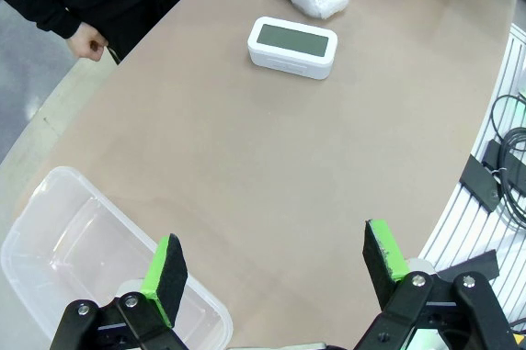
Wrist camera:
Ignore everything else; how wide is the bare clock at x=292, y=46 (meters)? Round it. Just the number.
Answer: 0.08
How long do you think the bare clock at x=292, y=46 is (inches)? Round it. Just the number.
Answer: 5
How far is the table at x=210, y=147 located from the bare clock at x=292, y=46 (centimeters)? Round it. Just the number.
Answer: 20
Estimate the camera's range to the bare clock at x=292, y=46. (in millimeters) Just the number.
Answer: 497
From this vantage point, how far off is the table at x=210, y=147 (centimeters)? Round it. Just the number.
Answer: 51
